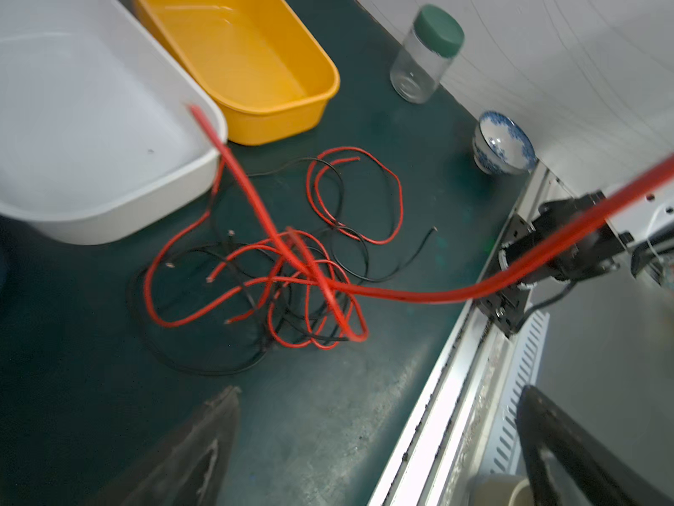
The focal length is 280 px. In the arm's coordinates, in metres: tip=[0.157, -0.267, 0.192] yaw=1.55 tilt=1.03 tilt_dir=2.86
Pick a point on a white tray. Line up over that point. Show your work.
White tray: at (95, 155)
Spot straight below the gripper: (286, 411)
Offset right in the picture ~ -0.202 m
Offset up in the picture ~ 0.197 m
Picture right, in the arm's axes = (cos(yaw), sin(yaw)) = (cos(1.55), sin(1.55)) = (0.021, 1.000)
Picture up, in the arm's axes = (-sin(yaw), cos(yaw)) = (-1.000, 0.021)
Move = offset right * picture right + offset up * picture up = -0.202 * (0.021, 1.000) + 0.197 * (-1.000, 0.021) = (-0.201, -0.198) m
Target = tip + move = (0.157, -0.267) + (-0.201, -0.198) = (-0.044, -0.465) m
Length of the move = sqrt((-0.201)**2 + (-0.198)**2) = 0.282 m
Lined up before moving (within 0.02 m)? 0.282 >= 0.02, so no
